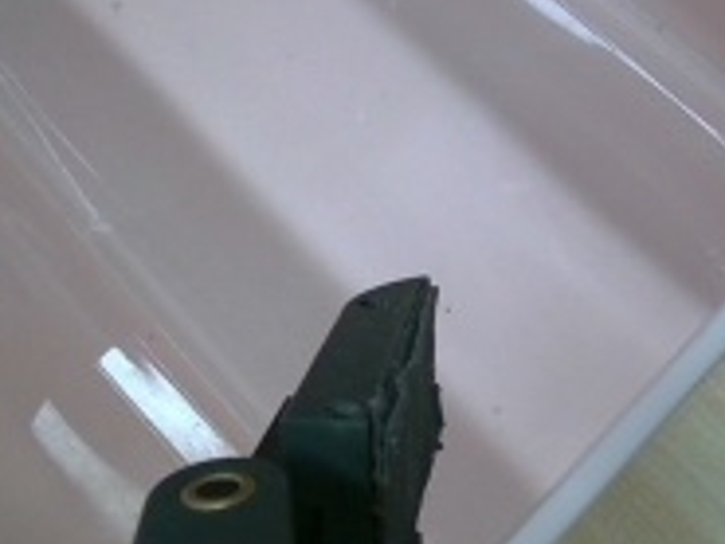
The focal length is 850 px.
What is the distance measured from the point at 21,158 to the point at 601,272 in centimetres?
15.0

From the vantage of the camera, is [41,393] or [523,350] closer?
[523,350]

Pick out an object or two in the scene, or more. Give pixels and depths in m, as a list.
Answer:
- glossy pink box (338,80): 0.225 m

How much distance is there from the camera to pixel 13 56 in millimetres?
248

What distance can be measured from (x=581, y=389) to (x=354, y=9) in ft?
0.384

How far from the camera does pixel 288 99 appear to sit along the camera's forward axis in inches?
8.92

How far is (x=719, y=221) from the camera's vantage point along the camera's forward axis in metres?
0.192

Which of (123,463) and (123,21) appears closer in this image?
(123,463)

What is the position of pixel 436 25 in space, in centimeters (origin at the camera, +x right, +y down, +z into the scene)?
(2.0, -6.4, 22.4)

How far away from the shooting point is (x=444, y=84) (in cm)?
21.8

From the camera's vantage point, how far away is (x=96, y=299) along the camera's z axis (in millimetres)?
220

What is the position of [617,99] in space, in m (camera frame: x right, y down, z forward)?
(0.064, -0.043, 0.207)

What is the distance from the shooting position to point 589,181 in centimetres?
20.2

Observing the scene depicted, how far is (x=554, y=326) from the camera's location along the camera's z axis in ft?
0.632

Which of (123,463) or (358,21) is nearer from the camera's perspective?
(123,463)

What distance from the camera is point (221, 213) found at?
0.220 m

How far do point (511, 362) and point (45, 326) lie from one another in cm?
11.2
